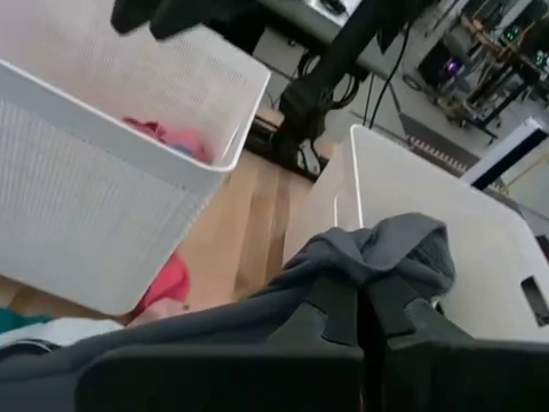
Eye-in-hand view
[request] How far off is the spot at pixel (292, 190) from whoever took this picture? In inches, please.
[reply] Approximately 27.9in
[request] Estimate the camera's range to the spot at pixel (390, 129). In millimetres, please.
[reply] Approximately 3257mm
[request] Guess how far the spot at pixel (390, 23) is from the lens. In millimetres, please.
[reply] Approximately 571mm
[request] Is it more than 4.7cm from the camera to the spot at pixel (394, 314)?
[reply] Yep
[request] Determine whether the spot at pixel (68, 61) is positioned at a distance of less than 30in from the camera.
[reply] Yep
